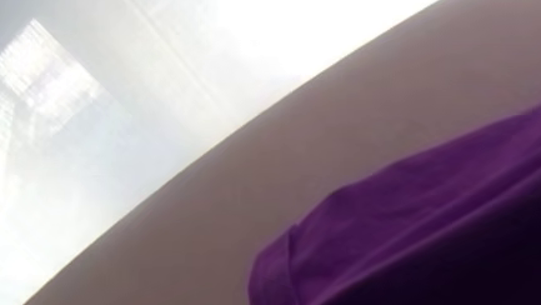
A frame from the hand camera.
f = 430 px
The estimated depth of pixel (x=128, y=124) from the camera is 17.0 inches.
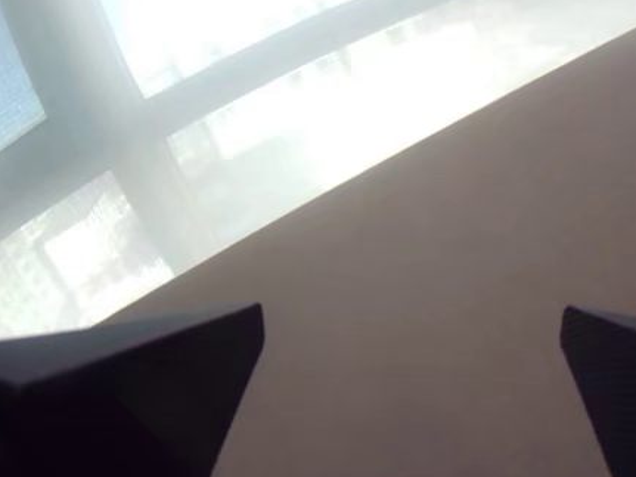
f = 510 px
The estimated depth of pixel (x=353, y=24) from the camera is 26.7 inches.
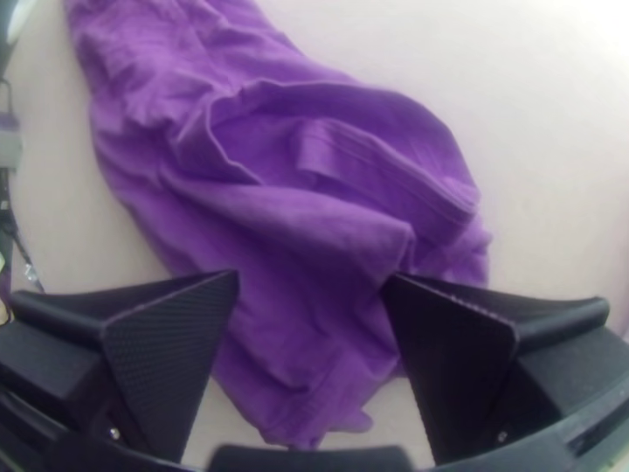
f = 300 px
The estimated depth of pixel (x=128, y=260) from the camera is 8.0 inches.
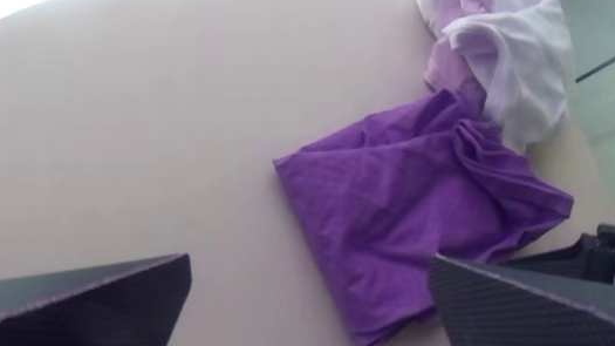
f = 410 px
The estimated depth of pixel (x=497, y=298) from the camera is 2.9 inches.
